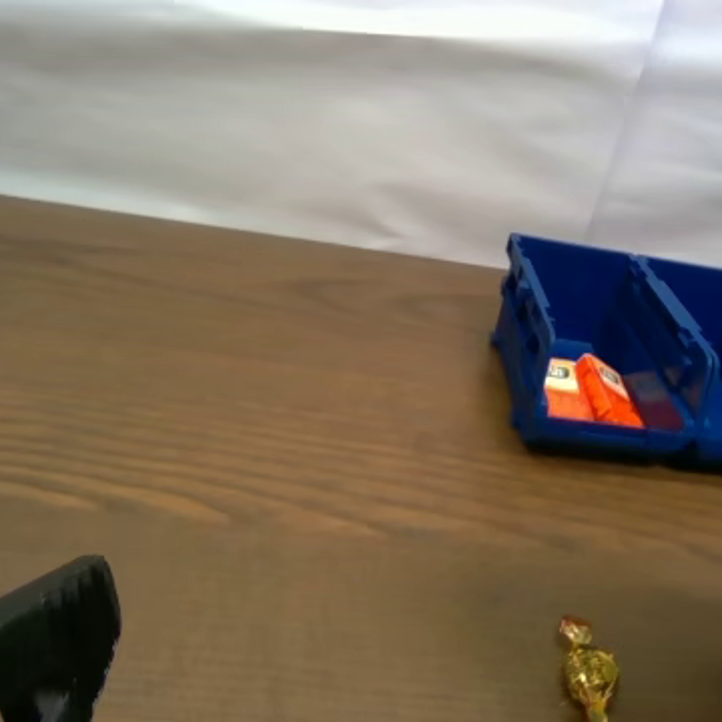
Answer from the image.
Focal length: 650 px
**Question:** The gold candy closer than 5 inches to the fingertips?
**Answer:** No

